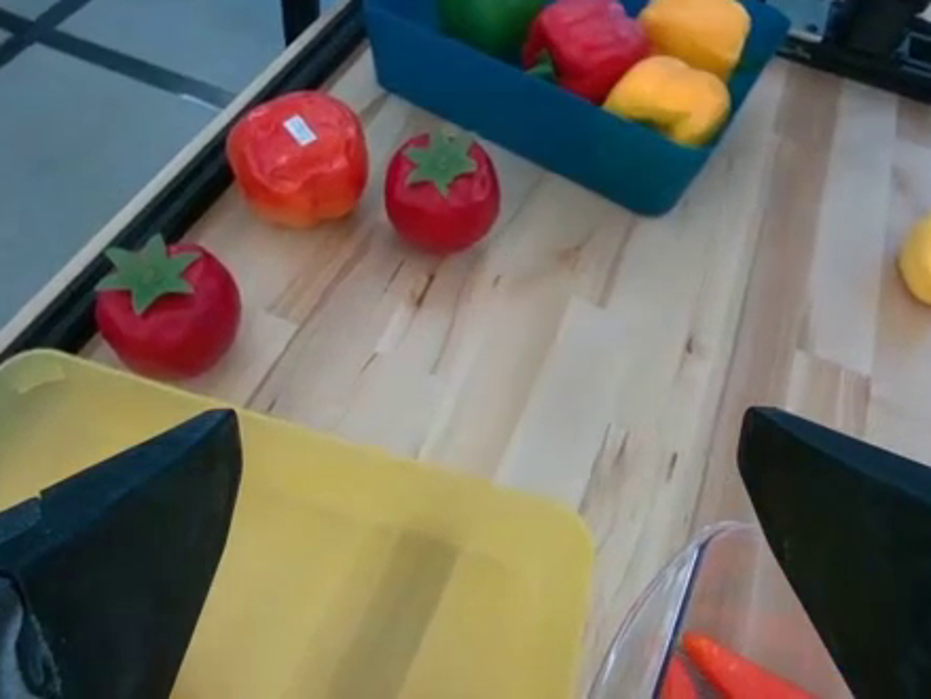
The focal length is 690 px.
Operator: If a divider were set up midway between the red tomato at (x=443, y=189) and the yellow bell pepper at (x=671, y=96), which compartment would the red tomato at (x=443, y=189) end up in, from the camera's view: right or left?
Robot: left
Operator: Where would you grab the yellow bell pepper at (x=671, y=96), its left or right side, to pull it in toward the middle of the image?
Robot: left
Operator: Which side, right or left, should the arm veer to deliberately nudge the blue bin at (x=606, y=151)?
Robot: right
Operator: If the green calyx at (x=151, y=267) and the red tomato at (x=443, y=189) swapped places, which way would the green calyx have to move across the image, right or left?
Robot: right
